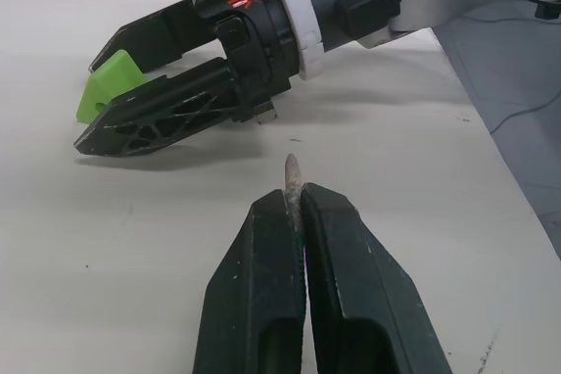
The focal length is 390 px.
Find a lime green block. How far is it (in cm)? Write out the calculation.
Position in the image: (109, 92)
Edges: (78, 105), (135, 64)
Span in pixels = √((135 - 78)² + (105 - 64)²) = 70 px
Real span ≈ 3.4 cm
Depth = focal length · real span / span in pixels = 390 · 3.4 / 70 = 18.9 cm
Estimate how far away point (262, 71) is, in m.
0.163
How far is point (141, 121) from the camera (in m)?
0.162
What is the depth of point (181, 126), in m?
0.168
